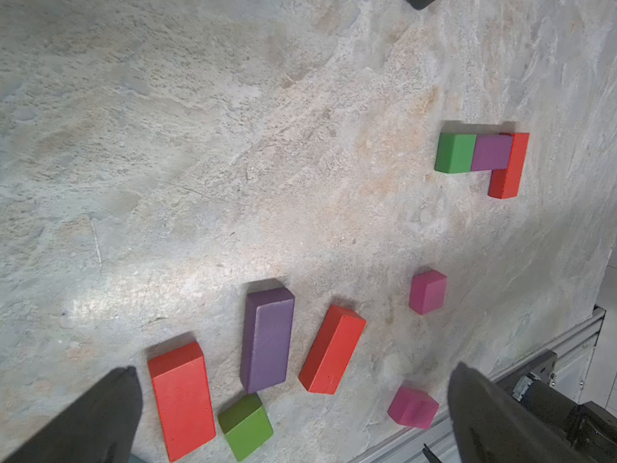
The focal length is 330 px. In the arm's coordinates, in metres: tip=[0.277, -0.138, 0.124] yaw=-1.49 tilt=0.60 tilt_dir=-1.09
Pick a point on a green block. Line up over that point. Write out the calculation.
Green block: at (244, 420)
Going straight down, the gripper lands at: (190, 243)
Error right in the image ≈ 0.022 m
Error up in the image ≈ -0.115 m
Image right, in the arm's axes = (cos(yaw), sin(yaw)) = (cos(-1.49), sin(-1.49)) = (0.081, -0.997)
Image up, in the arm's axes = (-sin(yaw), cos(yaw)) = (0.997, 0.081)
Move = error right × image right + error up × image up = 0.022 × (0.081, -0.997) + (-0.115) × (0.997, 0.081) = (-0.113, -0.031) m
New position = tip + move = (0.277, -0.138) + (-0.113, -0.031) = (0.164, -0.169) m
Length of the move = √((-0.113)² + (-0.031)²) = 0.117 m
Lined up already (within 0.02 m)? 0.117 ≥ 0.02, so no
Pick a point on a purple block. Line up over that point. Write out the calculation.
Purple block: at (270, 305)
Going straight down, the gripper lands at: (190, 243)
Error right in the image ≈ 0.042 m
Error up in the image ≈ -0.043 m
Image right, in the arm's axes = (cos(yaw), sin(yaw)) = (cos(-1.49), sin(-1.49)) = (0.081, -0.997)
Image up, in the arm's axes = (-sin(yaw), cos(yaw)) = (0.997, 0.081)
Move = error right × image right + error up × image up = 0.042 × (0.081, -0.997) + (-0.043) × (0.997, 0.081) = (-0.039, -0.045) m
New position = tip + move = (0.277, -0.138) + (-0.039, -0.045) = (0.238, -0.183) m
Length of the move = √((-0.039)² + (-0.045)²) = 0.060 m
Lined up already (within 0.02 m)? 0.060 ≥ 0.02, so no
